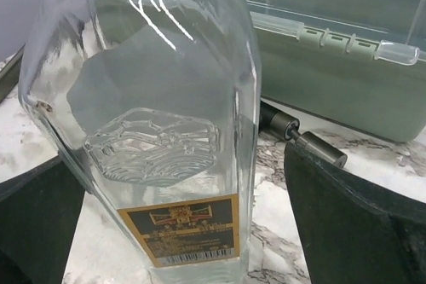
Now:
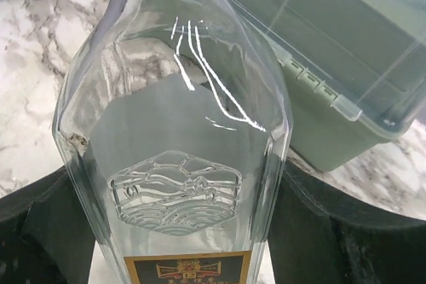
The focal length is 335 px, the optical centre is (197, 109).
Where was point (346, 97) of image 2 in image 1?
[390, 41]
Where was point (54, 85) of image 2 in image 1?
hidden
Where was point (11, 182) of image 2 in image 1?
hidden
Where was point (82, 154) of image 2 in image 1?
moved
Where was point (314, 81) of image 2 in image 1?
[342, 39]
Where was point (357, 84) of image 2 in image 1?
[397, 20]
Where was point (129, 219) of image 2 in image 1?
moved
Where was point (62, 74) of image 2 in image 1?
hidden
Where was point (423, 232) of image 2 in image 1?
on the gripper
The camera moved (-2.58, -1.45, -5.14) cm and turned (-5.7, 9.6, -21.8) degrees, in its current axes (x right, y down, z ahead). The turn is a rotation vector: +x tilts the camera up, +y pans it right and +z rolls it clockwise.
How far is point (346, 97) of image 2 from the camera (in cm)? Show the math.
In image 1: (390, 41)
Lens distortion: small
With the camera's turn undone = (390, 41) rotated by (5.7, -9.6, 21.8) degrees = (341, 75)
Shift in y = 75 − 97 = -22 px
Pixels from centre = 75 − 109 = -34 px
Depth = (focal length × move down − pixels from centre × move ahead) / shift = (335 × (-1.45) − (-34) × (-5.14)) / (-22) = (-485.75 − 174.76) / (-22) = -660.51 / (-22) = 30.0 cm
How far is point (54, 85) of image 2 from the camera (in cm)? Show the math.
In image 1: hidden, so can't triangulate
Estimated depth ≈ 36.9 cm
